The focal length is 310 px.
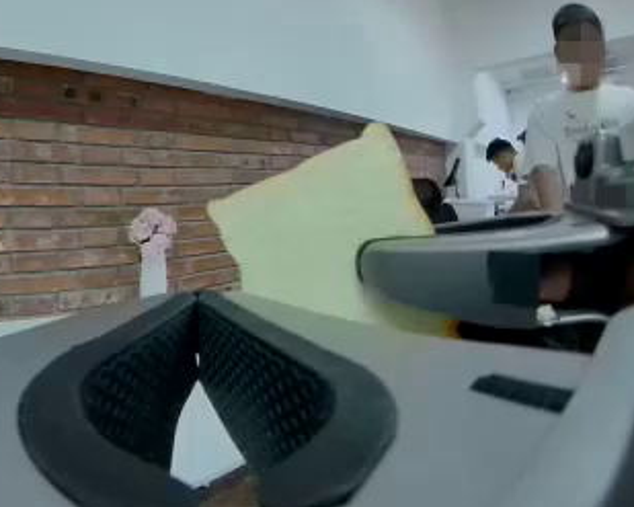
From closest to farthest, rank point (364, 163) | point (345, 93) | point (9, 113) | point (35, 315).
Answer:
point (364, 163)
point (9, 113)
point (35, 315)
point (345, 93)

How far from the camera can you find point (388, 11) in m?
1.708

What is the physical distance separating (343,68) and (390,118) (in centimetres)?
50.9

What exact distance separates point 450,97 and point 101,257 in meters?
3.145

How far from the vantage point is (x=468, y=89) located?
3.212m

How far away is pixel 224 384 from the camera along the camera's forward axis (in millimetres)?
100

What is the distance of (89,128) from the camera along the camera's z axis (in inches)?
24.22

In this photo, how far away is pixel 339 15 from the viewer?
1.252 m

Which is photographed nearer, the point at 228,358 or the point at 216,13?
the point at 228,358

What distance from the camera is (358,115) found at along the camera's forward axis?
4.714 feet

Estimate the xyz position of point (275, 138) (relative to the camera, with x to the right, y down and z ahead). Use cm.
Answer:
(-14.8, -45.6, 119.6)

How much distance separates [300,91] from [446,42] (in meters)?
2.727

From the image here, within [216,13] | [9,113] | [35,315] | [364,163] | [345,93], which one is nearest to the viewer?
[364,163]

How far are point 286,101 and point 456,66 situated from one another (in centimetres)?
297.4

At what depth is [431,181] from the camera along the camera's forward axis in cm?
193.4

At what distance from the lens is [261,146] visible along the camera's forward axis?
1137mm

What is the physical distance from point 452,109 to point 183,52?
2.837 meters

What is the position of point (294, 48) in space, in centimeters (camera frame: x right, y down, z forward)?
(-3.9, -76.2, 102.1)

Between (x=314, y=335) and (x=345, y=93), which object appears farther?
(x=345, y=93)

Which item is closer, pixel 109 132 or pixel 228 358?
pixel 228 358

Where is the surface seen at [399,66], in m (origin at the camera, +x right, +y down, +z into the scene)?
(0.595, -1.120, 1.810)

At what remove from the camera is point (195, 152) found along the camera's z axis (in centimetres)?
90.9

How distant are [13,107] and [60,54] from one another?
20.6 centimetres
